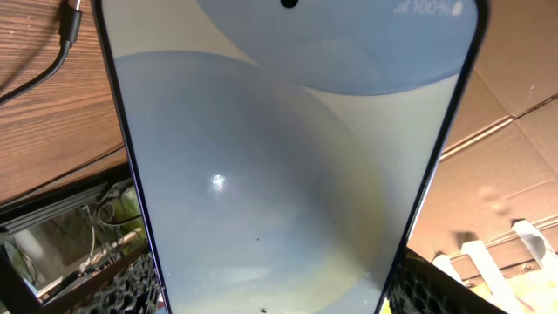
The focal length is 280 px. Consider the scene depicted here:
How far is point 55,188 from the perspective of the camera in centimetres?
37.1

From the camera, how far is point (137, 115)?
0.07 m

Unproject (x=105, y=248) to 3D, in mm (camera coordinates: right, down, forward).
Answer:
(-782, 408, 1263)

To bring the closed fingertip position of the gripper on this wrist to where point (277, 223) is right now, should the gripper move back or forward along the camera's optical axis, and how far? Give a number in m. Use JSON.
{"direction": "back", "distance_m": 0.018}

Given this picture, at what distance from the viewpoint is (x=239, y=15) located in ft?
0.18

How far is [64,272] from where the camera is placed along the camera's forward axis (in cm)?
115.0

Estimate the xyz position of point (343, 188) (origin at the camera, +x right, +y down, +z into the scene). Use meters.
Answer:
(0.016, 0.008, 0.072)

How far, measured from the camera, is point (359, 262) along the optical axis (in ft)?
0.27

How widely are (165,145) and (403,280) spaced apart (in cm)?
7.7

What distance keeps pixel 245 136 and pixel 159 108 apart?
21 mm

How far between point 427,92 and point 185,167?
0.06 metres

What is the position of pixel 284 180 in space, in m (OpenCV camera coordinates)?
(0.001, 0.006, 0.072)

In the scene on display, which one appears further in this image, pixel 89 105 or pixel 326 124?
pixel 89 105

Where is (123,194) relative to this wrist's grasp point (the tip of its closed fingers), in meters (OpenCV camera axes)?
(-0.272, 0.032, 0.397)

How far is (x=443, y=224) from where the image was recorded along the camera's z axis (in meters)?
0.88

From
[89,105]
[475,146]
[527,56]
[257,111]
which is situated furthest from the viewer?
[475,146]

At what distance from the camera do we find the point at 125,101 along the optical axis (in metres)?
0.06

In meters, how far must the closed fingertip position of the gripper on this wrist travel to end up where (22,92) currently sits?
0.22

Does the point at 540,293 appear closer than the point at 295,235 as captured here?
No

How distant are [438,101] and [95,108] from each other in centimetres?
31.8

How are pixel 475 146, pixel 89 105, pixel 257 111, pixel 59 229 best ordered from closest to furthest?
pixel 257 111
pixel 89 105
pixel 475 146
pixel 59 229

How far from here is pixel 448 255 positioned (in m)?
0.90

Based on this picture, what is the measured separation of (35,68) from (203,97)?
8.26 inches

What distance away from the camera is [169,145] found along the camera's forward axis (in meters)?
0.07

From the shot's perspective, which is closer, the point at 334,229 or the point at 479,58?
the point at 334,229

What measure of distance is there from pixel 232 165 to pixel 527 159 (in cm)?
93.8

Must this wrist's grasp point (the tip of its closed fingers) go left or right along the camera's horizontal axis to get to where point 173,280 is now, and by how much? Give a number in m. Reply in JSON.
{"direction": "left", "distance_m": 0.032}
